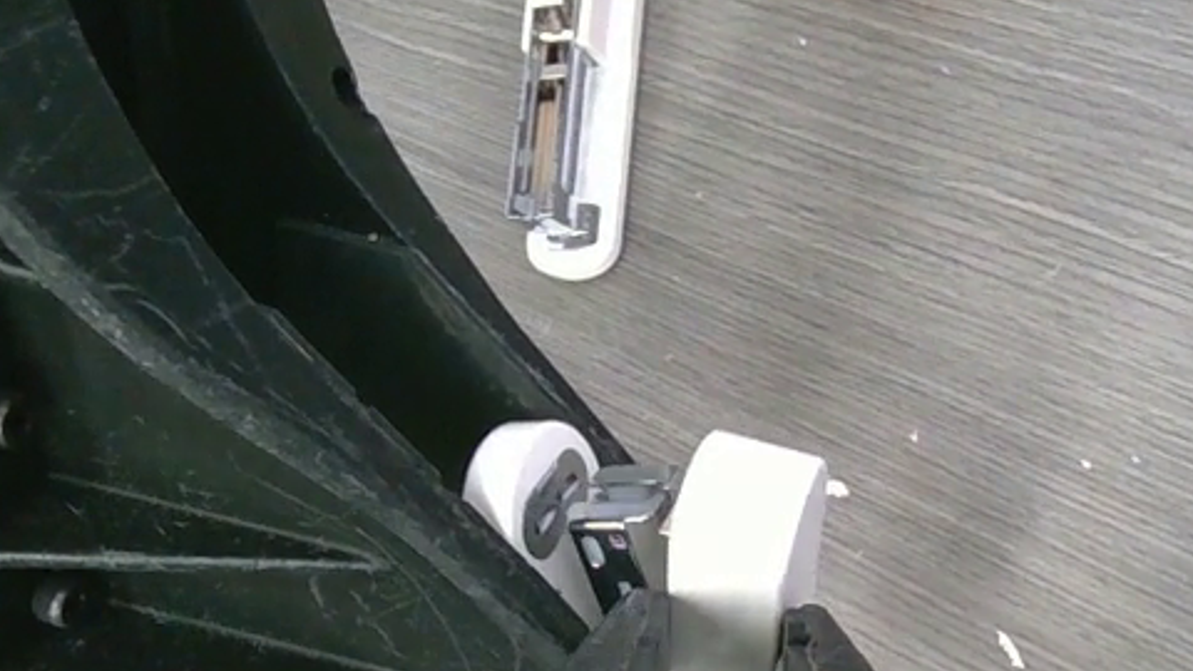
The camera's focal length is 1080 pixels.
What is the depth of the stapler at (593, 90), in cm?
32.2
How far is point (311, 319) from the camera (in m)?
0.16
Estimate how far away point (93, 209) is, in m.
0.10
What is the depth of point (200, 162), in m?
0.14
